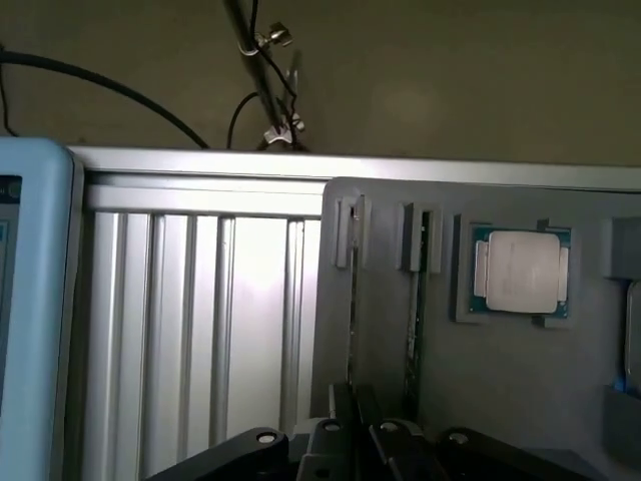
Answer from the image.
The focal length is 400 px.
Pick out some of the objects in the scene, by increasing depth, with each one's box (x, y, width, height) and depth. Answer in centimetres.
light blue device: [0, 138, 83, 343], 19.2 cm
gray plastic tray: [312, 178, 329, 302], 21.5 cm
black metal stand: [223, 0, 60, 130], 42.5 cm

